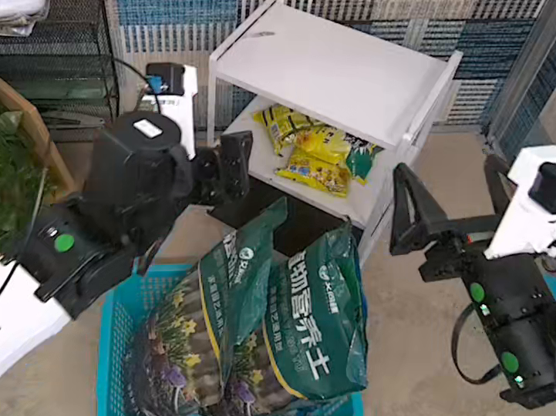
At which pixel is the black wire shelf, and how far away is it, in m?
(46, 34), 0.860 m
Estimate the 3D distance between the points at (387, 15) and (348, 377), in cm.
70.3
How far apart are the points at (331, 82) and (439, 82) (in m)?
0.14
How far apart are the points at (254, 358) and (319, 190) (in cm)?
27.9
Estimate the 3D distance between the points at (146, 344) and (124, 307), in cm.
8.9
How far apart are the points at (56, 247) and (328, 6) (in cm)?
78.4
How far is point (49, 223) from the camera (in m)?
0.47
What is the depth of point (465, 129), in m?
1.26
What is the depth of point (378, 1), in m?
1.04
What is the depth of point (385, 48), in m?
0.87
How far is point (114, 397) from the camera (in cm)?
81.0
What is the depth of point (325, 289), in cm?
69.4
